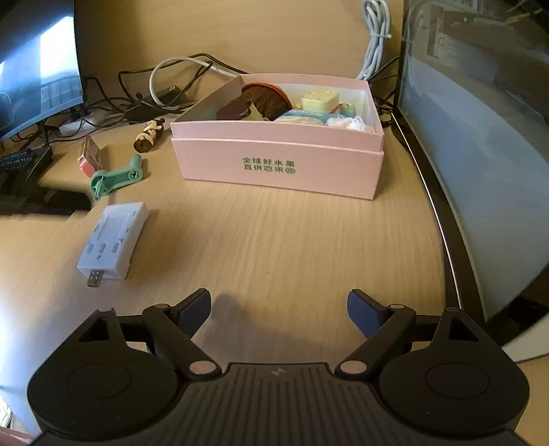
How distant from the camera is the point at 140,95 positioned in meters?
0.40

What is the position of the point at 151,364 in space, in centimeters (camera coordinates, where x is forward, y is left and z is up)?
(5.5, 3.2, -3.3)

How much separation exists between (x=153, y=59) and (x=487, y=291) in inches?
24.02

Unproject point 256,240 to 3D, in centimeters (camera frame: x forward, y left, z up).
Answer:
(20.6, 1.6, -0.5)

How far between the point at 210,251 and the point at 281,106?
200 mm

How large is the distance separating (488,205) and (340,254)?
0.376 ft

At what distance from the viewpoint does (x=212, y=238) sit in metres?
0.21

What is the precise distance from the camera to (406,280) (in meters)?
0.17

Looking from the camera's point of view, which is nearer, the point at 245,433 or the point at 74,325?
the point at 245,433

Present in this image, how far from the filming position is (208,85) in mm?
434

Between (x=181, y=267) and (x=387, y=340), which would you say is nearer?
(x=387, y=340)

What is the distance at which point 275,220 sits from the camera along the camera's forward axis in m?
0.22

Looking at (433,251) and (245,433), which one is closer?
(245,433)

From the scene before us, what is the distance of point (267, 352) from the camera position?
0.14 meters

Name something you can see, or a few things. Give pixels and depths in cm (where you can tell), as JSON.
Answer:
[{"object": "pink box", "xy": [278, 161], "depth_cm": 22.5}, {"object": "dark computer case", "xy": [480, 137], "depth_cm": 12.5}, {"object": "monitor", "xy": [41, 69]}]

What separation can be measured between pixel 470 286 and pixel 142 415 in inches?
6.46

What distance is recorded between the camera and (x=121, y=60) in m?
0.39

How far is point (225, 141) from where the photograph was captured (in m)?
0.22
